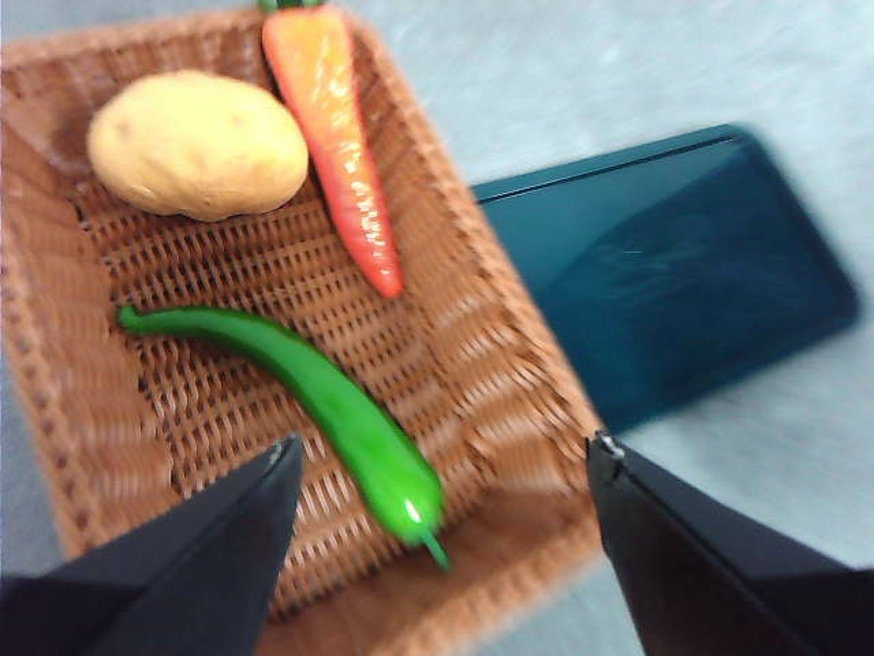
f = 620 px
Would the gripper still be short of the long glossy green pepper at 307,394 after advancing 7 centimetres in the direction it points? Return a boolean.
True

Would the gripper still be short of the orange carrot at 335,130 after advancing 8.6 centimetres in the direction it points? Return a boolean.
True

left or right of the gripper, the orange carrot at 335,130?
Left

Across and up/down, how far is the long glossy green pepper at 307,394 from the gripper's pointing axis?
Left by 2.4 inches and down by 1.9 inches

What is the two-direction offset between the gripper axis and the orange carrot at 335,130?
Left by 2.1 inches and up by 2.2 inches

